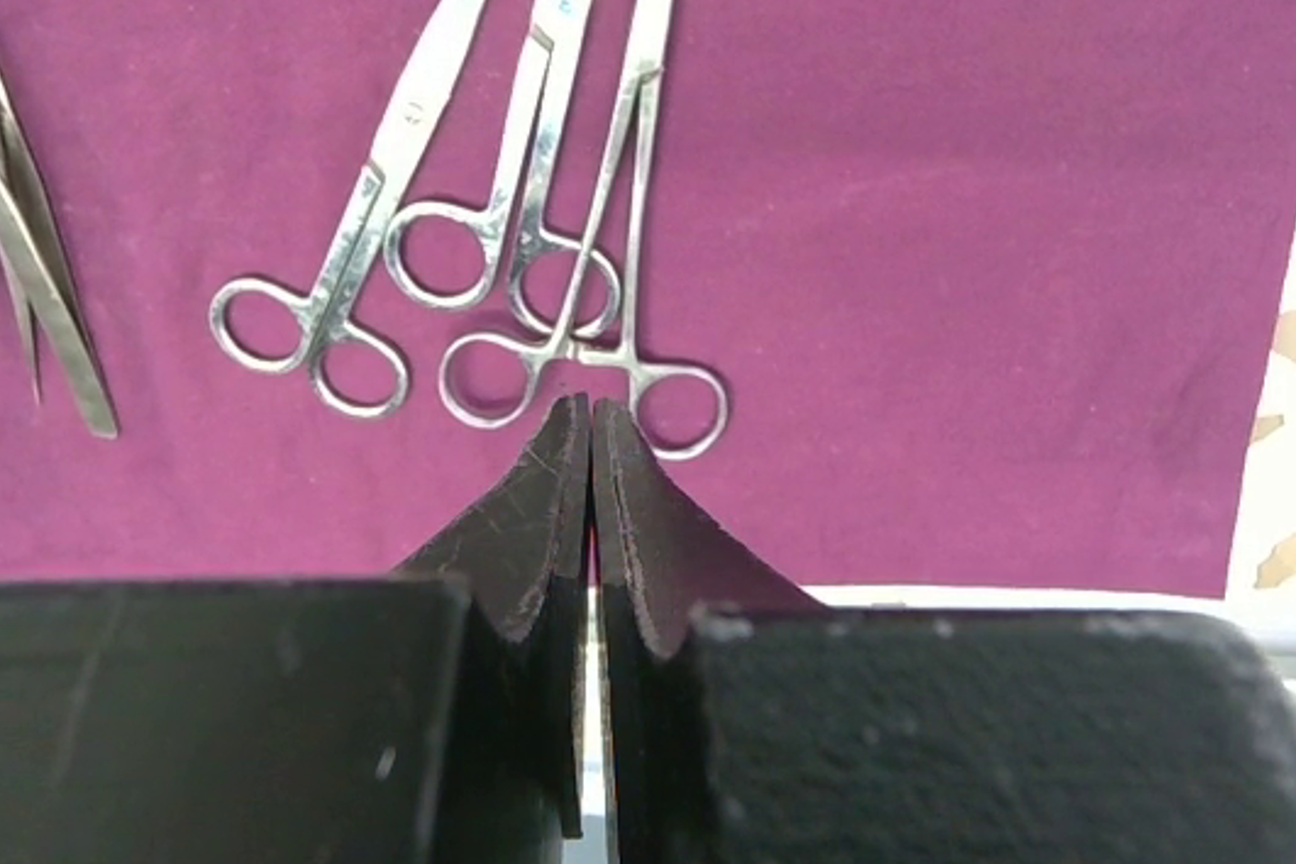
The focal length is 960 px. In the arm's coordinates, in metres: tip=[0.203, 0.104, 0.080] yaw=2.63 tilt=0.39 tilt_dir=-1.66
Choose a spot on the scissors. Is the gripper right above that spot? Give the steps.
Scissors: pixel (323, 313)
Spot straight below the gripper: (648, 227)
Offset right in the picture ≈ -0.080 m
Offset up in the picture ≈ -0.030 m
Picture right, in the arm's axes = (cos(yaw), sin(yaw)) = (cos(2.63), sin(2.63)) = (-0.872, 0.490)
Picture up, in the arm's axes = (-sin(yaw), cos(yaw)) = (-0.490, -0.872)
Move = offset right × picture right + offset up × picture up = -0.080 × (-0.872, 0.490) + (-0.030) × (-0.490, -0.872) = (0.084, -0.013) m
New position = tip + move = (0.203, 0.104) + (0.084, -0.013) = (0.287, 0.091) m
Distance to move = √(0.084² + (-0.013)²) = 0.085 m
Lined up (within 0.02 m)? 0.085 ≥ 0.02, so no
